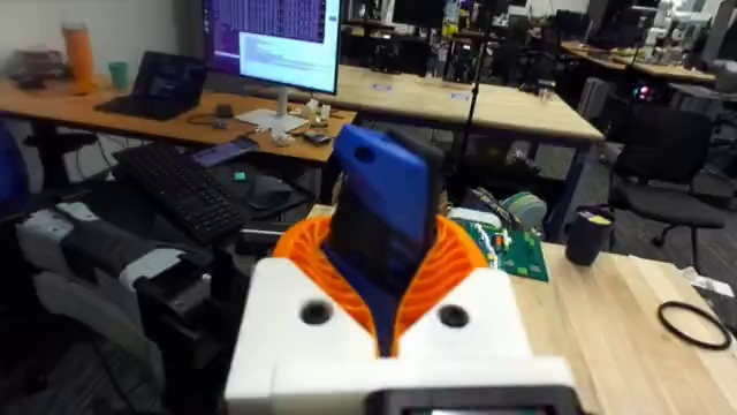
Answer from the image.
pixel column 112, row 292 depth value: 0.4 m
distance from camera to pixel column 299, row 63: 1.5 m
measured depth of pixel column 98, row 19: 2.3 m
